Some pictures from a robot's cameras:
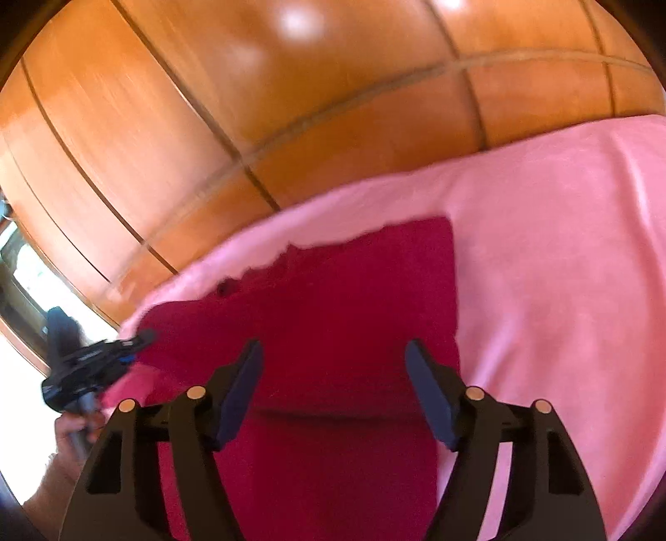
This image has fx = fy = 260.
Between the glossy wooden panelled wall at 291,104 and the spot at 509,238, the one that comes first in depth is the spot at 509,238.
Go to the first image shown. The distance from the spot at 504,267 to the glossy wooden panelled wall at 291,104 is 37.3 cm.
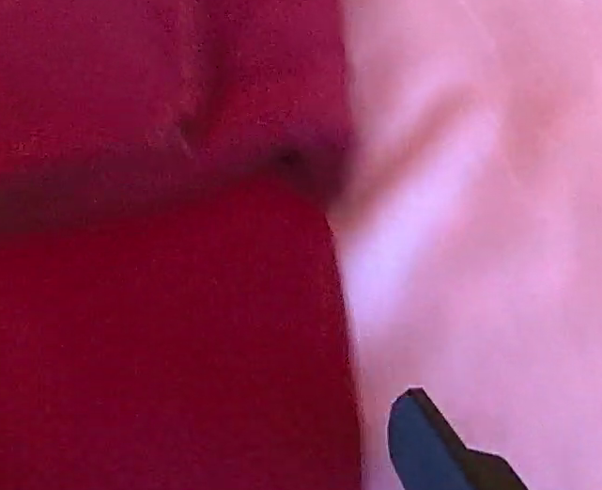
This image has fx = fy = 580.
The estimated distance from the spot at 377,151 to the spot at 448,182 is 2.6 cm.
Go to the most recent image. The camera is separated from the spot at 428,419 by 10.1 cm.
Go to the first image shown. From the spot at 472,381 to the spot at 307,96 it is 42.0 cm.
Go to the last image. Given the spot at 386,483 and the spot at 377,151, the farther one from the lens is the spot at 377,151.
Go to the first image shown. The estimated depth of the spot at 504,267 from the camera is 18.3 cm.
